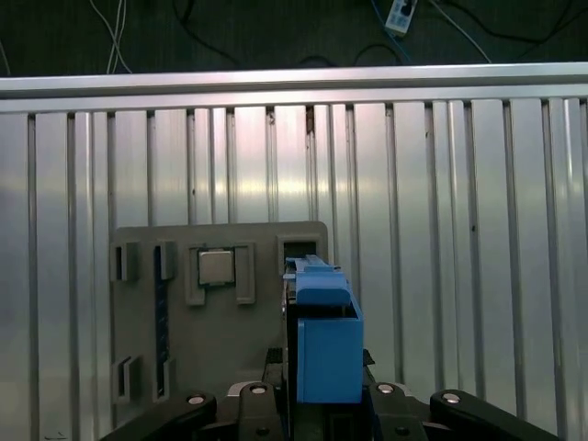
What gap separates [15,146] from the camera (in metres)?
0.36

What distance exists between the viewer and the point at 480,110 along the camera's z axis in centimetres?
36.7

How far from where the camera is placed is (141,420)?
0.313 ft

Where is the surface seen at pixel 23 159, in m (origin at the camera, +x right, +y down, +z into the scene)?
(-0.270, -0.066, 0.362)

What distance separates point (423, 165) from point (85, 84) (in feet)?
1.14

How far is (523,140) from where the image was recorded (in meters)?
0.37

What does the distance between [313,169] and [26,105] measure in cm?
29.6

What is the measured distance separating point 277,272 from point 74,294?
0.673ft

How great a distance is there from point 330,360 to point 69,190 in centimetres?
35.2

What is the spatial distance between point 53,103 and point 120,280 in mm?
195

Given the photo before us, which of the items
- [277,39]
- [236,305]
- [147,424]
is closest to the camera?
[147,424]

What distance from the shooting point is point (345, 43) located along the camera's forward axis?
3.985 ft

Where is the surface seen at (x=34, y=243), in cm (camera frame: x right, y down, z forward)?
(-25.9, 1.9, 36.3)

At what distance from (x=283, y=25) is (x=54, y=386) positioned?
1210 mm

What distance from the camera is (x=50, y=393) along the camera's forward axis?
0.35 meters

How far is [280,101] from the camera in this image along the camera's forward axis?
1.200 feet

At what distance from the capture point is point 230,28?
1.21 meters

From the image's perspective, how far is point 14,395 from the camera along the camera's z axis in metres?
0.35

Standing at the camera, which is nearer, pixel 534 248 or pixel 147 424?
pixel 147 424

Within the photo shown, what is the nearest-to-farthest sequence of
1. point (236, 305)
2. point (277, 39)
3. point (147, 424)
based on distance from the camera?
point (147, 424) < point (236, 305) < point (277, 39)

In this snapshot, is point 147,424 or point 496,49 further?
point 496,49

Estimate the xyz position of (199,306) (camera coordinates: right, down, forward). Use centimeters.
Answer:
(-8.8, 7.8, 34.9)

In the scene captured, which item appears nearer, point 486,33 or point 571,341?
point 571,341
